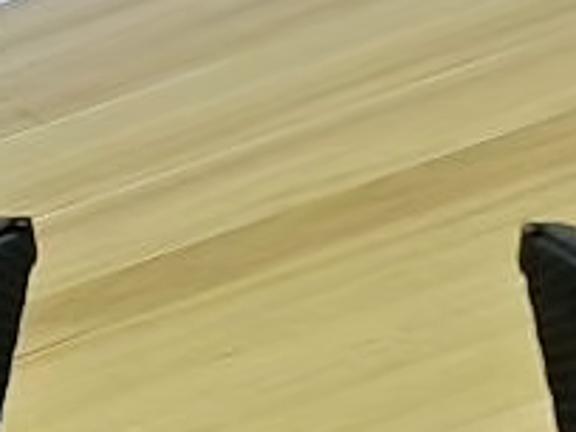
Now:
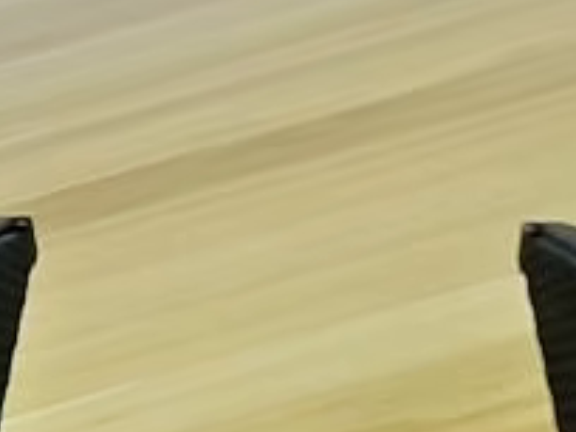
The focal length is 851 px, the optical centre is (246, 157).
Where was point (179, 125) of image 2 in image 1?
[254, 182]
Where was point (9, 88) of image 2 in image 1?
[65, 148]
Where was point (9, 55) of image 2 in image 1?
[59, 109]
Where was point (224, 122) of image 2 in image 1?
[302, 177]
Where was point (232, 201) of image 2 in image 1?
[329, 269]
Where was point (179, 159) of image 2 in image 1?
[261, 222]
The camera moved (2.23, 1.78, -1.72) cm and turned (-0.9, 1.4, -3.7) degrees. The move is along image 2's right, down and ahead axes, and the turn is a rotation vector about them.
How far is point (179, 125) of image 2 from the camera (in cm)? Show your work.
In image 1: (254, 182)
Lens distortion: small
Without the rotation = (254, 182) rotated by (0.9, -1.4, 3.7) degrees = (232, 168)
Shift in x = 232 - 179 = 53 px
Pixels from centre = 232 - 246 = -14 px
Depth = (focal length * move right - pixels from centre * move ahead) / shift = (851 * 2.23 - (-14) * (-1.72)) / 53 = (1897.73 - 24.08) / 53 = 1873.65 / 53 = 35.4 cm
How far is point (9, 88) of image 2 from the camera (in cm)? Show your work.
In image 1: (65, 148)
Lens distortion: small
Without the rotation = (65, 148) rotated by (0.9, -1.4, 3.7) degrees = (44, 122)
Shift in x = 44 - 9 = 35 px
Pixels from centre = 44 - 246 = -202 px
Depth = (focal length * move right - pixels from centre * move ahead) / shift = (851 * 2.23 - (-202) * (-1.72)) / 35 = (1897.73 - 347.44) / 35 = 1550.29 / 35 = 44.3 cm
